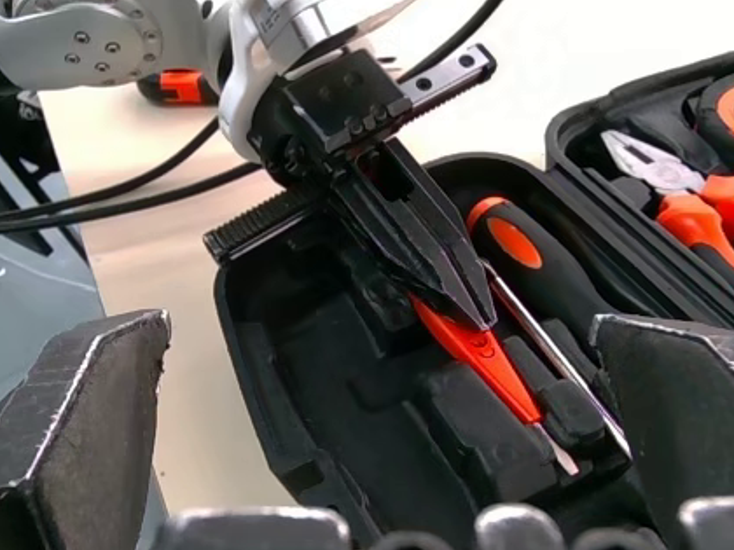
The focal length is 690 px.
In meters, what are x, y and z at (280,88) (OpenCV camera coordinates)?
(-0.028, -0.061, 0.226)

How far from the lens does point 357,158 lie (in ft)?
0.787

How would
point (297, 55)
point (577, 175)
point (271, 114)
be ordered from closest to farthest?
1. point (297, 55)
2. point (271, 114)
3. point (577, 175)

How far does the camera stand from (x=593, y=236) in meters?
0.258

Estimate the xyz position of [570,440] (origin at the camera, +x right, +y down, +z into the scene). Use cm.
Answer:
(6.0, 4.9, 20.5)

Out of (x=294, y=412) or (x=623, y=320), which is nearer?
(x=623, y=320)

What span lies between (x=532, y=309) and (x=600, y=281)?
0.026m

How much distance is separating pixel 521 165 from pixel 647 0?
22.1 centimetres

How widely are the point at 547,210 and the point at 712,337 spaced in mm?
205

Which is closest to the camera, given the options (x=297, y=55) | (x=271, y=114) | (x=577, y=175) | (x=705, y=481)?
(x=705, y=481)

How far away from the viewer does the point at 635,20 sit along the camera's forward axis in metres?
0.419

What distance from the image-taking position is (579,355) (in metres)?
0.229

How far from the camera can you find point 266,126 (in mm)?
240

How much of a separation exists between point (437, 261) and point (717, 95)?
6.49 inches

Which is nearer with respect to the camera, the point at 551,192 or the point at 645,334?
the point at 645,334

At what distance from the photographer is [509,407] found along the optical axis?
219 mm

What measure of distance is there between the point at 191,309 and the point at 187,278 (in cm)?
2.0

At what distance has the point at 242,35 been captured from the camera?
0.216m

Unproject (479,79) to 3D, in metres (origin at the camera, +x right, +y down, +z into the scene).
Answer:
(0.039, -0.068, 0.245)

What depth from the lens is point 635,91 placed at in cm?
31.3

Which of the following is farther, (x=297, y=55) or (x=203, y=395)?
(x=203, y=395)

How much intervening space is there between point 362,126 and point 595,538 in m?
0.185

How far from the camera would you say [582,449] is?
20.5 centimetres
